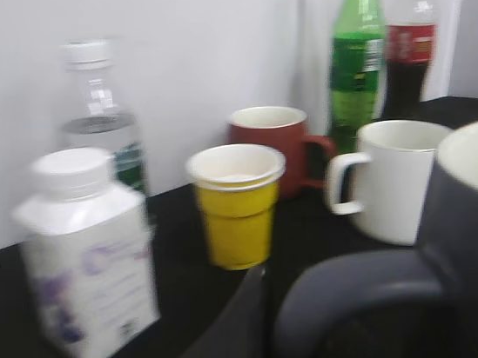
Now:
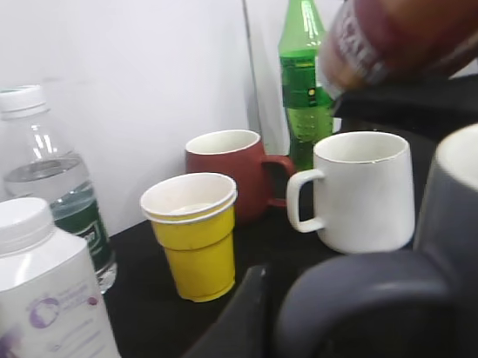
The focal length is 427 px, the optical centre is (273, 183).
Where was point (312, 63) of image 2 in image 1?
[362, 47]
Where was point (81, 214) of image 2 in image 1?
[129, 172]
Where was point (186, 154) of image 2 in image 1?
[228, 125]
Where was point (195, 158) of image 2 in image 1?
[237, 130]
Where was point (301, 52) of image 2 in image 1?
[353, 35]
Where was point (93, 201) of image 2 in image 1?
[142, 160]
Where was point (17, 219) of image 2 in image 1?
[80, 168]
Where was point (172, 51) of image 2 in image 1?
[225, 21]
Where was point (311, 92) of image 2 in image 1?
[359, 76]
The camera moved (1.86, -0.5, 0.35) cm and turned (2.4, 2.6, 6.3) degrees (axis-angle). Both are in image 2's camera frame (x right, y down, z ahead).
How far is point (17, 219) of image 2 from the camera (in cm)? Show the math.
Same point in image 1: (80, 168)
Lens distortion: small
With the camera's turn undone = (80, 168) rotated by (-2.4, -2.6, -6.3) degrees = (57, 209)
Parallax in x = 57 - 17 = 40 px
Pixels from centre = 57 - 273 = -216 px
Depth = (focal length * move right - pixels from centre * move ahead) / parallax = (427 * 1.86 - (-216) * 0.35) / 40 = (794.22 - (-75.6)) / 40 = 869.82 / 40 = 21.7 cm
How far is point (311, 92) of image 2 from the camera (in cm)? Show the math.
Same point in image 1: (359, 76)
Lens distortion: small
With the camera's turn undone = (359, 76) rotated by (-2.4, -2.6, -6.3) degrees = (327, 88)
Parallax in x = 327 - 311 = 16 px
Pixels from centre = 327 - 273 = 54 px
Depth = (focal length * move right - pixels from centre * move ahead) / parallax = (427 * 1.86 - 54 * 0.35) / 16 = (794.22 - 18.9) / 16 = 775.32 / 16 = 48.5 cm
